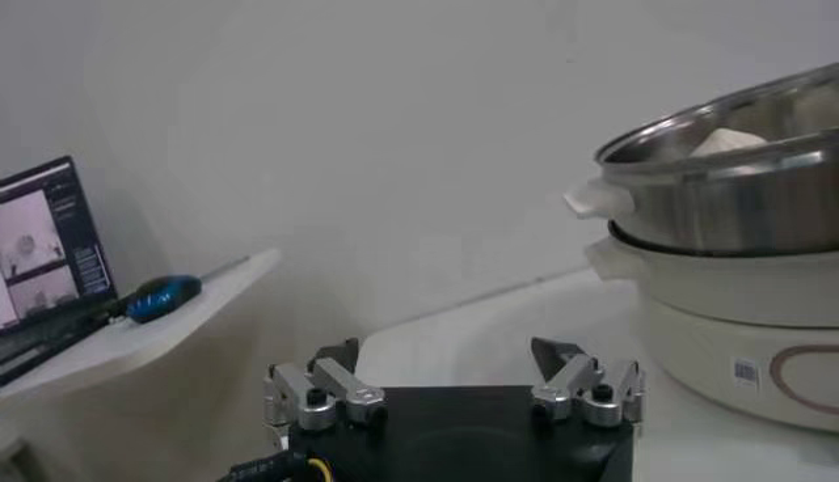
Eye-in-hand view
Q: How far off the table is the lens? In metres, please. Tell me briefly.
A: It's 0.288 m up.
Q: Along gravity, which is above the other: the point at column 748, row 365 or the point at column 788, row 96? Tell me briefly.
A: The point at column 788, row 96 is higher.
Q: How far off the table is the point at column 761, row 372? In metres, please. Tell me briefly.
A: Its height is 0.057 m.
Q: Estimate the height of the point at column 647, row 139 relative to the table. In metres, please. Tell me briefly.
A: It's 0.209 m up.
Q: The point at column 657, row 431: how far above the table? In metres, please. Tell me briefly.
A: Its height is 0.000 m.
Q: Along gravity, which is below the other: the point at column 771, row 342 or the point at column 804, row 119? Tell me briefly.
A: It's the point at column 771, row 342.
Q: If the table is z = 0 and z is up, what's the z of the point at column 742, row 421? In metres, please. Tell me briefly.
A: Its height is 0.000 m.
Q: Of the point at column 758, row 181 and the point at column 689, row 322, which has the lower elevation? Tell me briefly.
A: It's the point at column 689, row 322.
